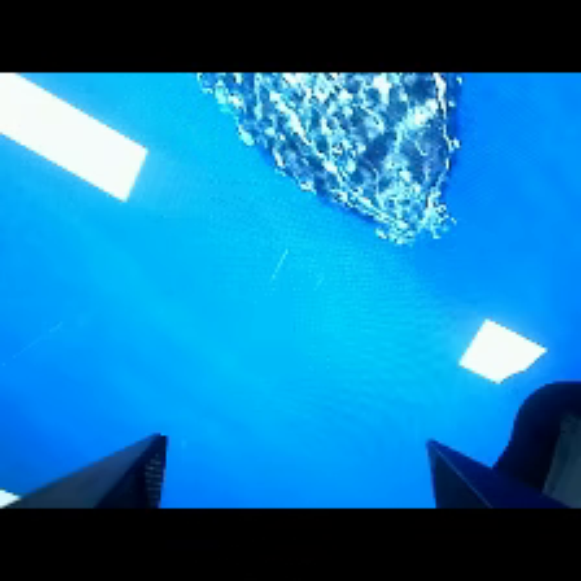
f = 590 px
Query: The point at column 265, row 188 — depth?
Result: 36.1 cm
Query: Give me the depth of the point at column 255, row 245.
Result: 37.4 cm
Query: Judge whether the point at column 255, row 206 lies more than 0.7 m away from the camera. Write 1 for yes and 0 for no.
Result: 0
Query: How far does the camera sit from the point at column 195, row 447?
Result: 43.2 cm
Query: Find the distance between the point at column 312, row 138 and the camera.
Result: 34.8 cm
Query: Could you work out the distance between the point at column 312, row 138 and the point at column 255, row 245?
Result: 7.2 cm
